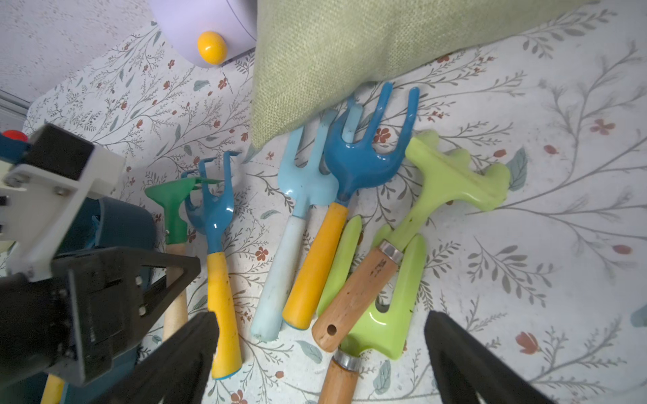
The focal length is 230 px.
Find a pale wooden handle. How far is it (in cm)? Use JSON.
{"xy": [376, 270], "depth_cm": 16.4}
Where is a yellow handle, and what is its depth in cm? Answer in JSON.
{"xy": [302, 303], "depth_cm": 18.7}
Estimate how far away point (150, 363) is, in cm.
6.6
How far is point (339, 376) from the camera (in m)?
0.16
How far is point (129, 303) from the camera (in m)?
0.15
